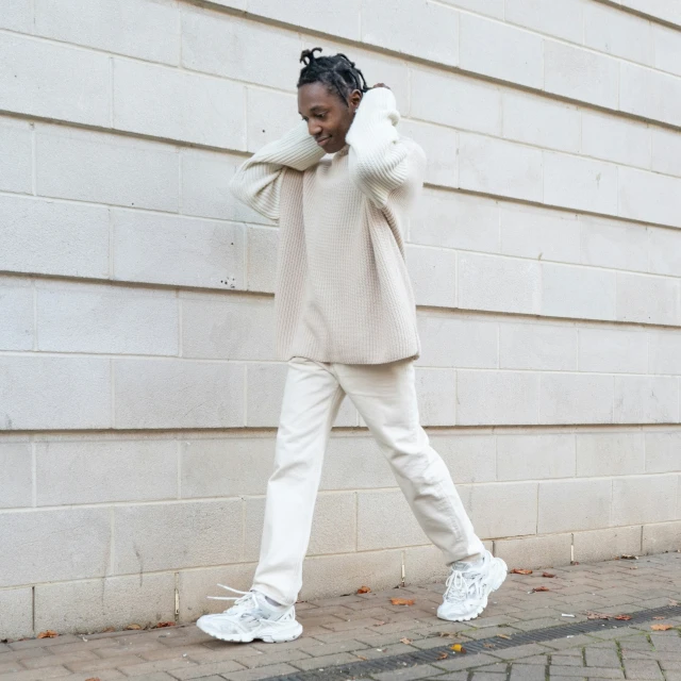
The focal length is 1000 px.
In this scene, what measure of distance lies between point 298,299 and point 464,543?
3.97 feet

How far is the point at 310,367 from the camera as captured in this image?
392cm

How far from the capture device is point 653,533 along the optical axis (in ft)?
20.2

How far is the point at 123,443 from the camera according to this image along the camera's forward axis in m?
4.09

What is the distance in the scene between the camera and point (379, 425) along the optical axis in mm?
3936

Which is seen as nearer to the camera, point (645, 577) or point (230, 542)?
point (230, 542)

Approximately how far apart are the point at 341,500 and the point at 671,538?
263 cm

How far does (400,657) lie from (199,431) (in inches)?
52.4

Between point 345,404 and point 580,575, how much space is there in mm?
1662

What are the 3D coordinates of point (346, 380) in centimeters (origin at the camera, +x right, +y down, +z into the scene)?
(2, 16, 391)

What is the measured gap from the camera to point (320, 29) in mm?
4691

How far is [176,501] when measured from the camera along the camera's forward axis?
4.21 m

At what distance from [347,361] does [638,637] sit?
5.15ft

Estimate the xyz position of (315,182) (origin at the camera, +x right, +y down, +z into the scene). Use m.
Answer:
(-0.10, -0.63, 3.99)

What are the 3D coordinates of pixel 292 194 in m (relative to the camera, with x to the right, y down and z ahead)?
(-0.20, -0.60, 4.06)

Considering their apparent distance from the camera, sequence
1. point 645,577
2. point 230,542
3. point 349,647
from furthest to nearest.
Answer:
point 645,577
point 230,542
point 349,647

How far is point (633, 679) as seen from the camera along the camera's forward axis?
3336 millimetres

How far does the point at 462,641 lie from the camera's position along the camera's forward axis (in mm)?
3807

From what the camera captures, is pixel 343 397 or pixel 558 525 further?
pixel 558 525

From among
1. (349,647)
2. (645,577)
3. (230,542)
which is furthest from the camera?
(645,577)

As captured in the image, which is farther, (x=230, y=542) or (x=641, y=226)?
(x=641, y=226)

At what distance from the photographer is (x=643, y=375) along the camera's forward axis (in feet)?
20.3

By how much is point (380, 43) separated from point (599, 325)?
7.16ft
